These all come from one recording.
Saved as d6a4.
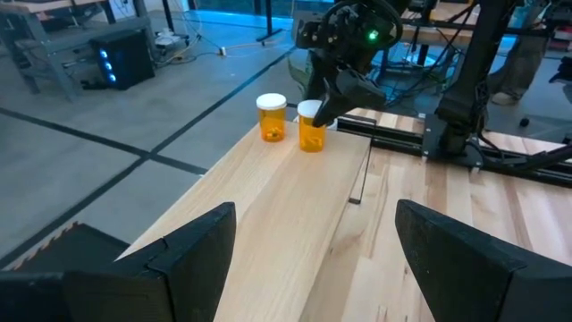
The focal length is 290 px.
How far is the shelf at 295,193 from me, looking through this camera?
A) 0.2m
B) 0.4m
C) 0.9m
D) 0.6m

B

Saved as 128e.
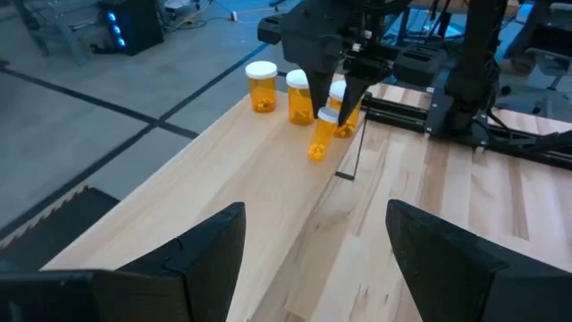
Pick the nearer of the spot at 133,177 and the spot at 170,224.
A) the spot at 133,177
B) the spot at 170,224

B

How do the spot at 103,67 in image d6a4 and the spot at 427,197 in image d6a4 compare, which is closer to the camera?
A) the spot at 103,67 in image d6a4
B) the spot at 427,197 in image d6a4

B

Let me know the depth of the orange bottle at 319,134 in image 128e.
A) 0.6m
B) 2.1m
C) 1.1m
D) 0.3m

D

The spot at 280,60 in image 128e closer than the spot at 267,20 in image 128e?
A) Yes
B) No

B

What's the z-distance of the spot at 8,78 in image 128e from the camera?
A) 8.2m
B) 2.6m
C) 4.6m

B

